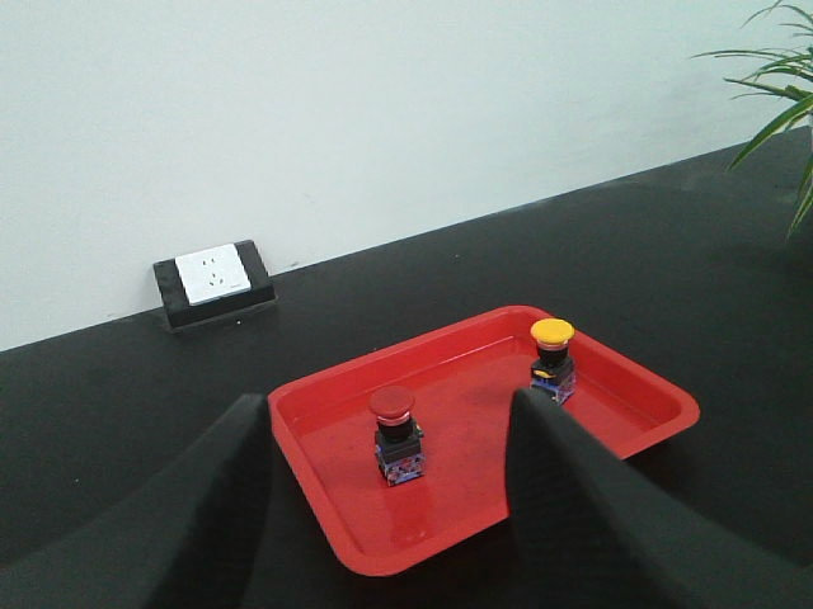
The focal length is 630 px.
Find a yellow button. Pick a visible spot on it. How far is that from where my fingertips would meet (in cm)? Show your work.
Where the fingertips would meet: pixel (395, 432), depth ≈ 12.0 cm
Yellow button: pixel (551, 330), depth ≈ 58.5 cm
Forward = object depth − fingertip depth = 58.5 − 12.0 = 46.5 cm
Right of the fingertips ≈ 14.6 cm
Down from the fingertips ≈ 2.0 cm
Distance = √(forward² + right² + down²) = √(46.5² + 14.6² + 2.0²) = 48.8 cm
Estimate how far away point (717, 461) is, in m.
0.52
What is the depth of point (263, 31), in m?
0.86
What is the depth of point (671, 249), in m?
0.90
